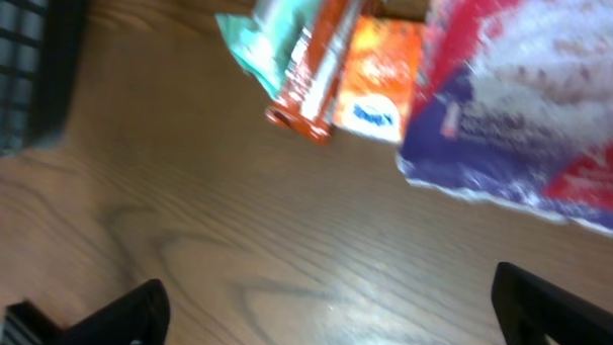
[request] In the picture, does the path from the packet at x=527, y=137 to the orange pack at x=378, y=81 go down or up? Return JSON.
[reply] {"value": "up"}
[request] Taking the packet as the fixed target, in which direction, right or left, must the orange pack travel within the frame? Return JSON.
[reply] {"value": "right"}
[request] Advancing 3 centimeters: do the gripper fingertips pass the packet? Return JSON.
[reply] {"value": false}
